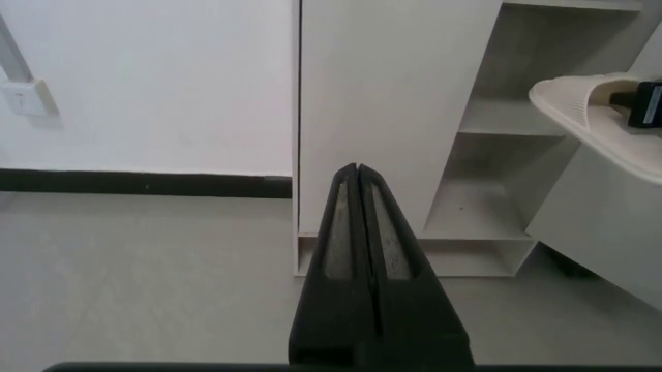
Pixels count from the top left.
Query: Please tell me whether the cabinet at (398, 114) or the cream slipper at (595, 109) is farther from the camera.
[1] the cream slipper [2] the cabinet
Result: 2
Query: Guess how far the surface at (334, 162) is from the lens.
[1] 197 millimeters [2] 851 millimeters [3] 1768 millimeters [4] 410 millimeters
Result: 4
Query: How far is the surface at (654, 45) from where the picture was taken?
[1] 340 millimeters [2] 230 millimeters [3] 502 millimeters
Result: 1
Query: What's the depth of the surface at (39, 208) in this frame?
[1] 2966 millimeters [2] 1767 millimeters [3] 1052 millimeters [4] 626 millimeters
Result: 4
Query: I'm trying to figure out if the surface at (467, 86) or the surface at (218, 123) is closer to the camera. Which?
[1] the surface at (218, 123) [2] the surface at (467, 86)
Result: 2
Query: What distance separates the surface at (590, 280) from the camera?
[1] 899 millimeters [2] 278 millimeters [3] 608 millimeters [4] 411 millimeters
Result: 3
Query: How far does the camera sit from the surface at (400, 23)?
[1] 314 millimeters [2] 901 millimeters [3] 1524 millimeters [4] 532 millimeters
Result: 1
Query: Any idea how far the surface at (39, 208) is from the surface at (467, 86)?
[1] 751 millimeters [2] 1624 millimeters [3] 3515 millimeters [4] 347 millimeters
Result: 1
